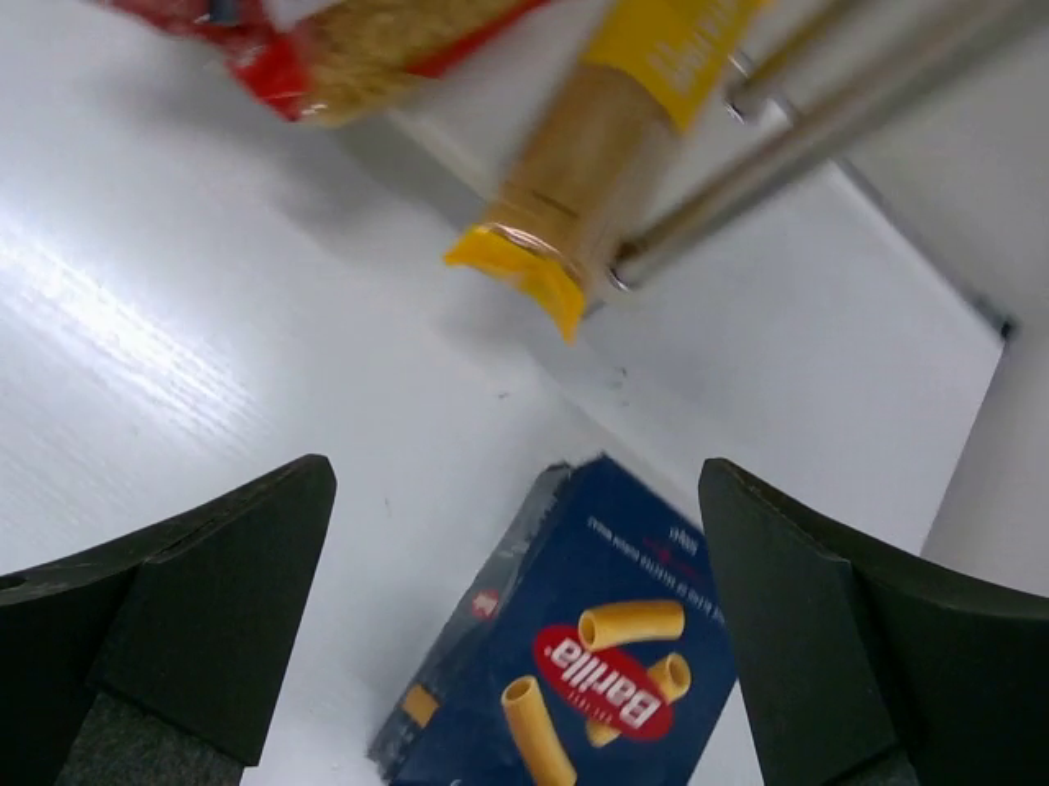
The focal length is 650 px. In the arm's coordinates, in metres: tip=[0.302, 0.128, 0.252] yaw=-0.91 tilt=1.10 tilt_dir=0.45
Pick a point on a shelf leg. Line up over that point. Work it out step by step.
Shelf leg: pixel (772, 180)
Spot straight below the gripper: (375, 492)
Offset right in the picture ≈ 0.131 m
Offset up in the picture ≈ 0.126 m
Picture right, in the arm's axes = (cos(yaw), sin(yaw)) = (cos(-0.91), sin(-0.91)) = (0.614, -0.790)
Picture up, in the arm's axes = (-sin(yaw), cos(yaw)) = (0.790, 0.614)
Move = offset right · picture right + offset up · picture up = 0.131 · (0.614, -0.790) + 0.126 · (0.790, 0.614) = (0.180, -0.026) m
Target = tip + move = (0.302, 0.128) + (0.180, -0.026) = (0.482, 0.102) m
Length of the move = √(0.180² + (-0.026)²) = 0.182 m
Lined up before moving (within 0.02 m)? 0.182 ≥ 0.02, so no
